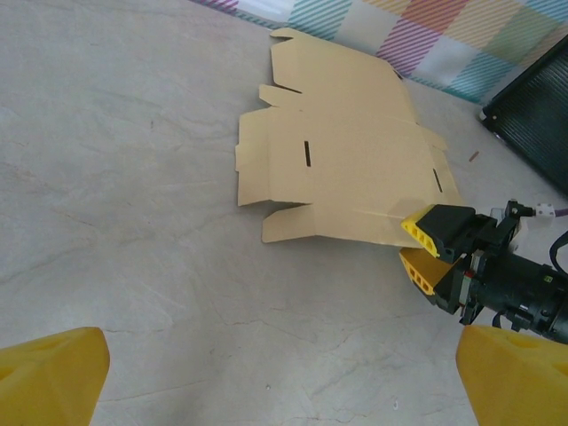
Question: How far past the fingertips, in the pointing direction, is the paper box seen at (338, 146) in cm? Leave out the unit.
Answer: 37.1

Question: Is the paper box left or right of the gripper, and by how much in cm? Leave out the unit. Use signs: + is right.
Answer: 7.7

